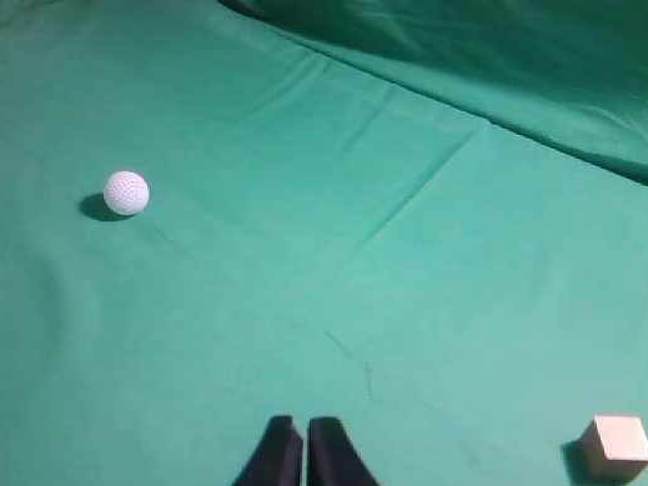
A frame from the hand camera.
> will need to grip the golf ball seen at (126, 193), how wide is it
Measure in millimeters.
40mm
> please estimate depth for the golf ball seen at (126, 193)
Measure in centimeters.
56.3cm
